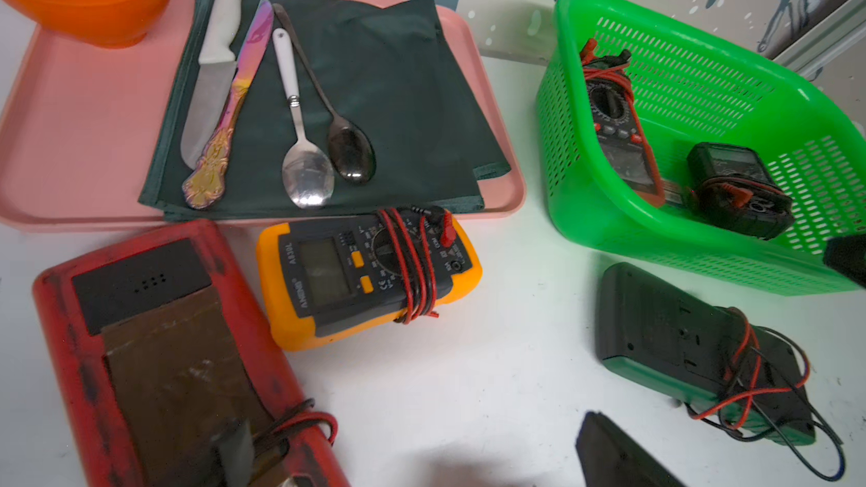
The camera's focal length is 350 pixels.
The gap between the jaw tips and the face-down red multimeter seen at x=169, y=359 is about 14 centimeters.
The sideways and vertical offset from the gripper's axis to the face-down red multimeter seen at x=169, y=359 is 12 centimeters left and 4 centimeters down.
